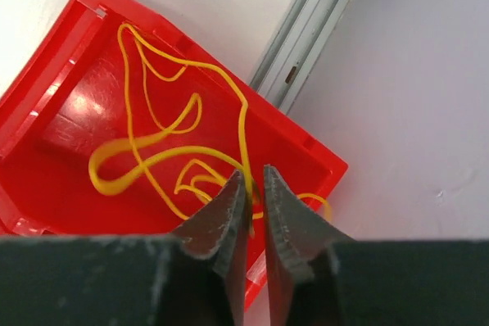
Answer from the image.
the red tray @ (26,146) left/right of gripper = left
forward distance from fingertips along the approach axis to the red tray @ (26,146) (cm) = 4
